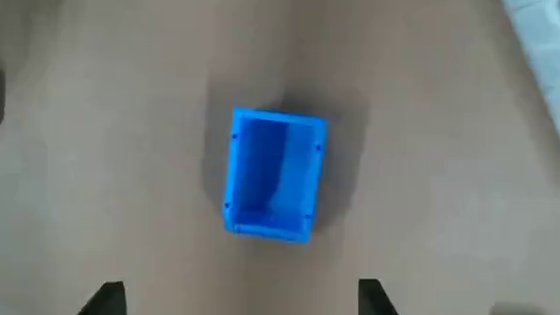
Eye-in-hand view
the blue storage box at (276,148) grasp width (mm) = 112
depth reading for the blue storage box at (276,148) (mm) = 556
